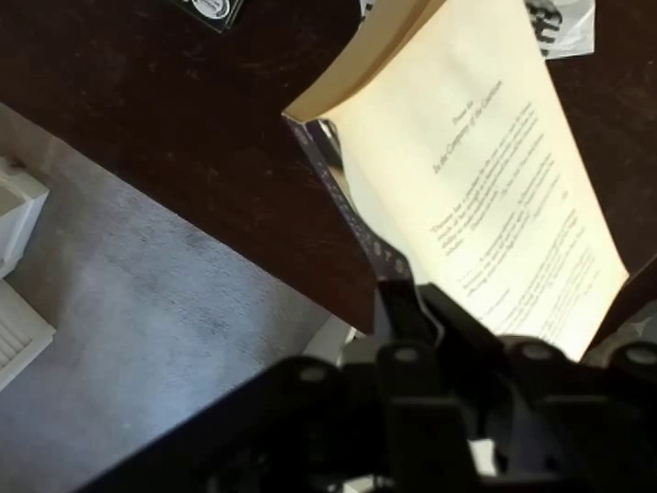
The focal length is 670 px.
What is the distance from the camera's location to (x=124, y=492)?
0.296ft

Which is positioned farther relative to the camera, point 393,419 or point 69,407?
point 69,407

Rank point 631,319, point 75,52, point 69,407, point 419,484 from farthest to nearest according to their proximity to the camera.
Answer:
point 69,407 > point 631,319 > point 75,52 > point 419,484

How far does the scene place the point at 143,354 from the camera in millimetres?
2168

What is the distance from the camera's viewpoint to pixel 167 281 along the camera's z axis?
79.12 inches

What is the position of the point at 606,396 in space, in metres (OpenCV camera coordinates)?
(0.047, 0.026, 0.117)

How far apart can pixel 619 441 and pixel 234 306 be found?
1.920 metres

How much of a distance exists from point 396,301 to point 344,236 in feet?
2.034

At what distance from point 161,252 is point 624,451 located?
194.3 cm

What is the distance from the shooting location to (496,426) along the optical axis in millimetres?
119

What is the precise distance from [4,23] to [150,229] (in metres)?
1.202

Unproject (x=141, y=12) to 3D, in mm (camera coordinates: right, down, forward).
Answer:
(-200, -251, 713)

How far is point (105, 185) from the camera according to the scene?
1906 mm

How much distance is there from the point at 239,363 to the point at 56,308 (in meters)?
0.644

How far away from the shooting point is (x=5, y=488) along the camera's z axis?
2722 mm

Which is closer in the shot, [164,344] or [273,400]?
[273,400]

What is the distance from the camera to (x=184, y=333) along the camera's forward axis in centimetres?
208.1

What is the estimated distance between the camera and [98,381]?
2.282 metres

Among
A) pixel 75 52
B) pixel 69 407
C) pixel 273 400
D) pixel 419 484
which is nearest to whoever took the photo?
pixel 419 484

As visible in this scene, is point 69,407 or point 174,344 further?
point 69,407

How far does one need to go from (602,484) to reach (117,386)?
7.723 ft

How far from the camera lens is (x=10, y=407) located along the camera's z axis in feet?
8.107

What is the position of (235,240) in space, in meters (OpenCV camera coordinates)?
(-0.114, -0.008, 0.818)
